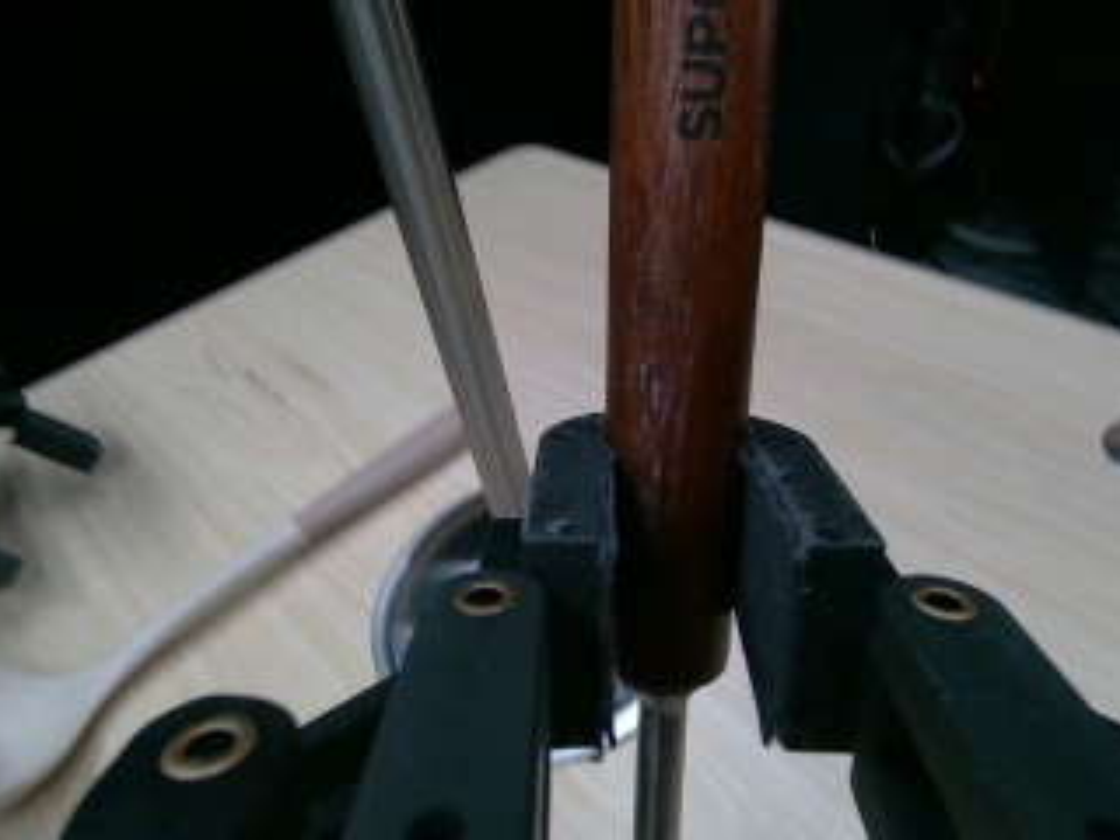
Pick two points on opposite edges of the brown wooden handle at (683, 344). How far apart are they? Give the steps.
Physical span ≈ 1.6 cm
Edges: (610, 341), (750, 348)
Span in the image = sqrt((750 - 610)^2 + (348 - 341)^2) = 140 px
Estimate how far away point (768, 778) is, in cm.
26.8
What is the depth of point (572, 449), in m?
0.092
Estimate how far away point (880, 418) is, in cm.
39.4
